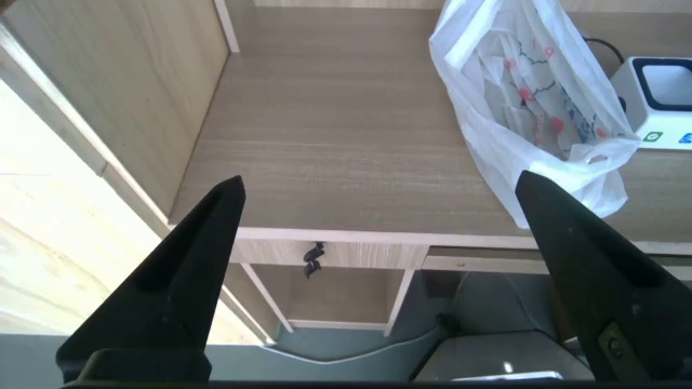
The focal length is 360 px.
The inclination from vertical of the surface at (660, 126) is 11°.
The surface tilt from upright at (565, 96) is 2°.
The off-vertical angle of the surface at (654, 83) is 81°.
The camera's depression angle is 56°.
